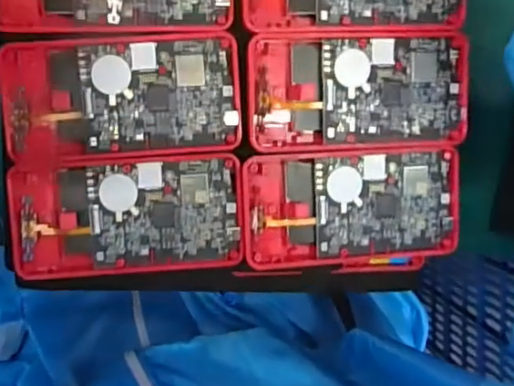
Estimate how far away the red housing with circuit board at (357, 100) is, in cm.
30.0
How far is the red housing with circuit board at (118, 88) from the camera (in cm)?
28.9
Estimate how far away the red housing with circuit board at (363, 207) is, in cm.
30.8
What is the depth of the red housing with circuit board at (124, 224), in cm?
29.7
